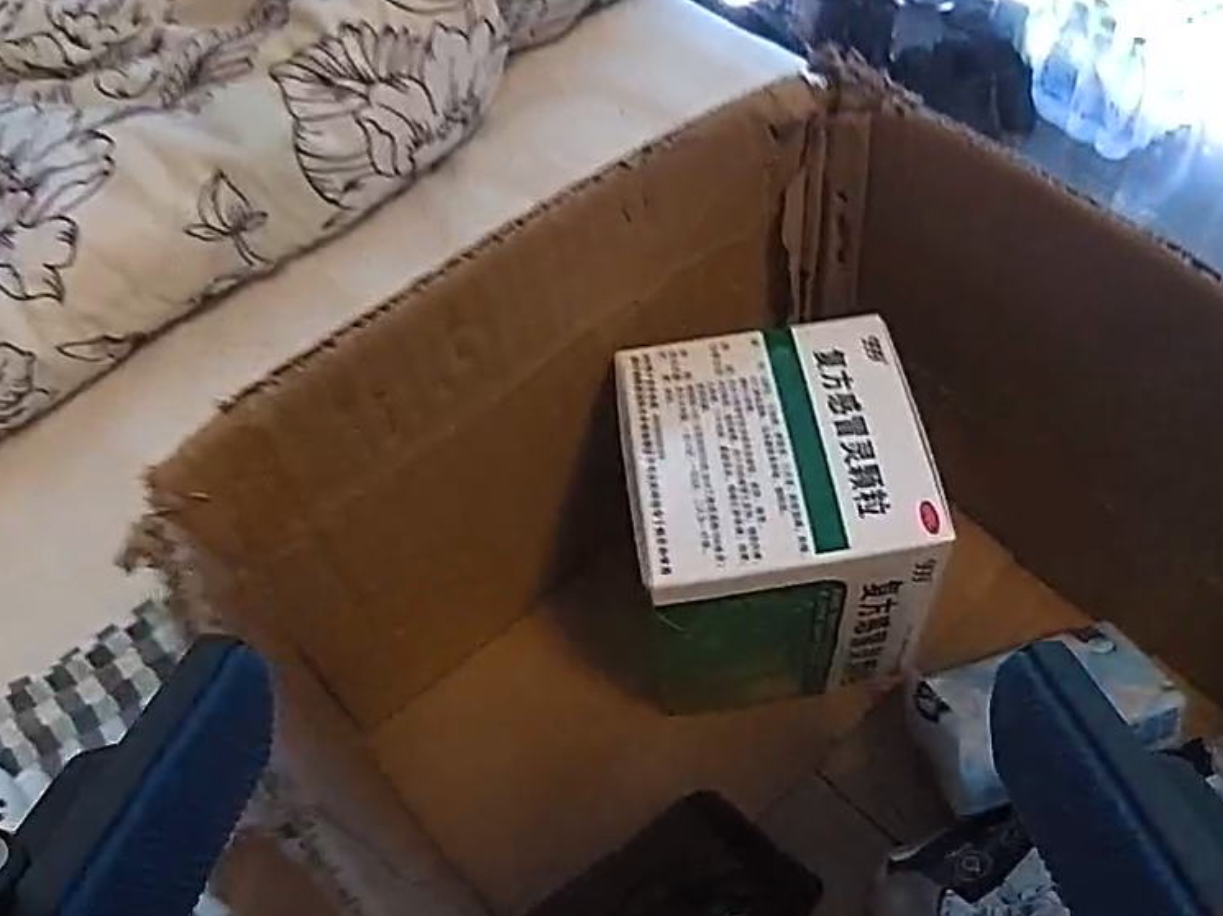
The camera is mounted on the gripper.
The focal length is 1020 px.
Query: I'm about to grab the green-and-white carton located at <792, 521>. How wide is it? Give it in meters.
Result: 0.077 meters
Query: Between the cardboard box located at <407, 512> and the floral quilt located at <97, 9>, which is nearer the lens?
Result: The cardboard box
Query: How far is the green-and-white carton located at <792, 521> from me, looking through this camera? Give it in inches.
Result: 9.6 inches
